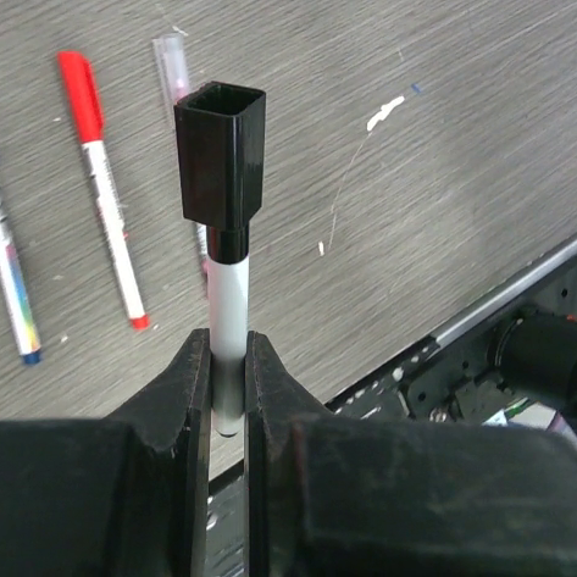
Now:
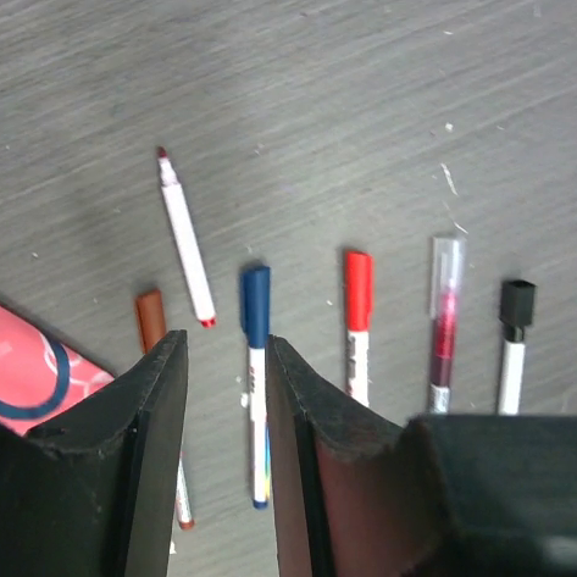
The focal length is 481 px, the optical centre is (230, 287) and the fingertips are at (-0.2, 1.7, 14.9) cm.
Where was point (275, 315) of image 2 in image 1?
out of view
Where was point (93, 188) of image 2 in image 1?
out of view
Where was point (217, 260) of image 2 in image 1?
out of view
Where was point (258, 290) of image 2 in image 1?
out of view
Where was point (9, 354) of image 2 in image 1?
out of view
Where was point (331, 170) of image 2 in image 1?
out of view
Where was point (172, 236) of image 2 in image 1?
out of view
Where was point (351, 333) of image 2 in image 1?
[85, 145]
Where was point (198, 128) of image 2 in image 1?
out of view
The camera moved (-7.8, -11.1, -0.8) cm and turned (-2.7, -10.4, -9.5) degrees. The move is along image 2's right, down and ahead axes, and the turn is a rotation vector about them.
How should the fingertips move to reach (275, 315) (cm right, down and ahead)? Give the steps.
Same point in image 1: out of view, so can't triangulate
Estimated depth ≈ 24.8 cm
Right of the camera = (x − centre x) × depth ÷ focal length = (275 − 230) × 24.8 ÷ 481 = 2.3 cm
Down from the camera = (y − centre y) × depth ÷ focal length = (315 − 287) × 24.8 ÷ 481 = 1.4 cm
Offset = (right, down, depth) − fingertips = (2.3, 1.4, 24.8) − (-0.2, 1.7, 14.9) = (2.5, -0.3, 9.9) cm
Would closing now pinch that exact spot? no
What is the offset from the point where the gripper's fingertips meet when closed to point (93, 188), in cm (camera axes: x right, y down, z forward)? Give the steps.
Same point in image 1: out of view, so can't triangulate
Estimated depth ≈ 22.1 cm
Right of the camera = (x − centre x) × depth ÷ focal length = (93 − 230) × 22.1 ÷ 481 = -6.3 cm
Down from the camera = (y − centre y) × depth ÷ focal length = (188 − 287) × 22.1 ÷ 481 = -4.5 cm
Offset = (right, down, depth) − fingertips = (-6.3, -4.5, 22.1) − (-0.2, 1.7, 14.9) = (-6.1, -6.2, 7.2) cm
Would closing now pinch that exact spot? no
